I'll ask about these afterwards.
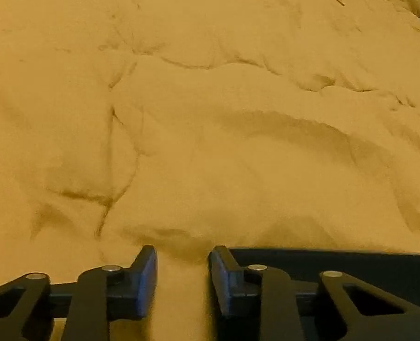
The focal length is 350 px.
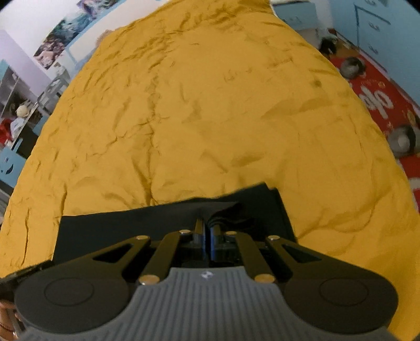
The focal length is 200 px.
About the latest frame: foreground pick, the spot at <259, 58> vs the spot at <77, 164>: the spot at <259, 58>
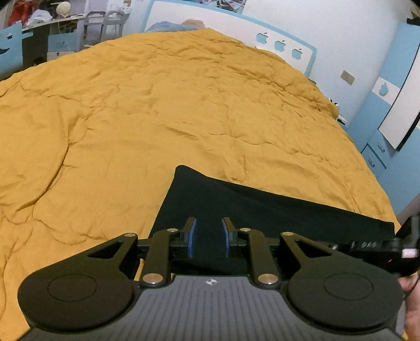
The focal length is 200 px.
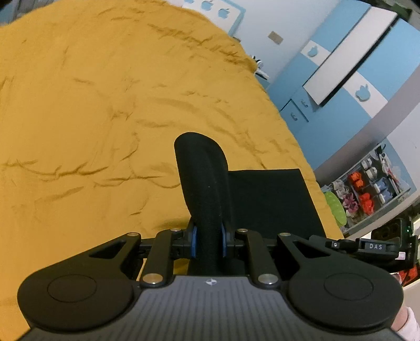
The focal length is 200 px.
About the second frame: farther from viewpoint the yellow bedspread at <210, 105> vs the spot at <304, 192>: the yellow bedspread at <210, 105>
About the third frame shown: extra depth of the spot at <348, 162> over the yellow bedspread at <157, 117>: 6.5 inches
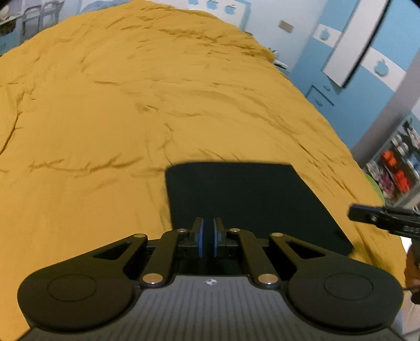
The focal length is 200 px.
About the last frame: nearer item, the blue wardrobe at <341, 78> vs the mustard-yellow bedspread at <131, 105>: the mustard-yellow bedspread
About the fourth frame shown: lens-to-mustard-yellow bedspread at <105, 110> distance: 13.1 inches
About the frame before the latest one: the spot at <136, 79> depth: 17.9 inches
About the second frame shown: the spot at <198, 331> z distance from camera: 1.5 inches
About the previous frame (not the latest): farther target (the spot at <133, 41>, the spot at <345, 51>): the spot at <345, 51>
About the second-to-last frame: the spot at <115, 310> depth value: 1.7 inches
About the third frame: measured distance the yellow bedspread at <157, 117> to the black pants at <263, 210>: 12.4 inches
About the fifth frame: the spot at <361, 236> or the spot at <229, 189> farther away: the spot at <361, 236>
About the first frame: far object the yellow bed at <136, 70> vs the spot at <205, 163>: the yellow bed at <136, 70>
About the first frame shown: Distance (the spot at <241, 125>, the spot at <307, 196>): 2.7 inches
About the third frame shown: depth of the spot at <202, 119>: 19.4 inches
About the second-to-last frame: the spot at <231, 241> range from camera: 4.1 inches
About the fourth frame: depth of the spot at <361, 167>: 51.4 inches
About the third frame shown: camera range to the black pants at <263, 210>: 11.1 inches
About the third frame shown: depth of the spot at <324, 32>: 47.6 inches
